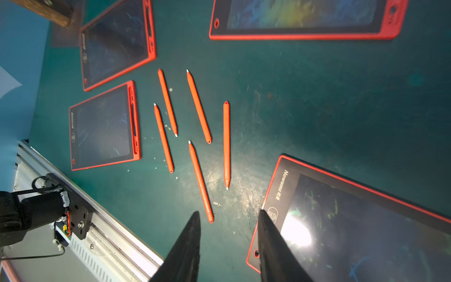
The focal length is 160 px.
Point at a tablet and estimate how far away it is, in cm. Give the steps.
Pixel: (104, 123)
Edge pixels: (99, 94), (107, 165)
Size in pixels = sqrt((107 - 99)^2 + (165 - 94)^2) = 71 px
True size ≈ 14.4 cm
Distance = focal length * true size / size in pixels = 160 * 14.4 / 71 = 32.5 cm
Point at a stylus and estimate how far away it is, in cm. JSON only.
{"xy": [199, 177], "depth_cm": 24.3}
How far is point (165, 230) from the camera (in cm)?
26.8
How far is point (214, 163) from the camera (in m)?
0.237
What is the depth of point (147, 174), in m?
0.288
